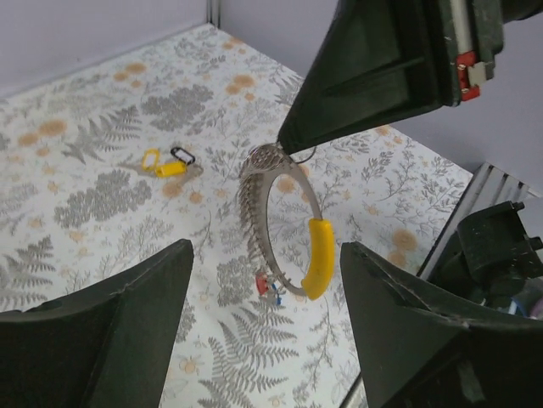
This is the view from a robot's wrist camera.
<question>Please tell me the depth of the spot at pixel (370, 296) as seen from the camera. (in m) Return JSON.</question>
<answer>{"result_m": 0.109}</answer>
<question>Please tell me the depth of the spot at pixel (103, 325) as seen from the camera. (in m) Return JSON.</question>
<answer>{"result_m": 0.071}</answer>
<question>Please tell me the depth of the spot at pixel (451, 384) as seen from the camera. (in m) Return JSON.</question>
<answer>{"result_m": 0.062}</answer>
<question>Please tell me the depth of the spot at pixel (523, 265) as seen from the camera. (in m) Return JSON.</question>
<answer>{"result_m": 0.339}</answer>
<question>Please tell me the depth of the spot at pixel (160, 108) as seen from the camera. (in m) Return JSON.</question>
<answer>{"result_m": 0.603}</answer>
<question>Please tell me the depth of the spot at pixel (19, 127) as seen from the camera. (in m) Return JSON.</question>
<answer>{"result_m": 0.529}</answer>
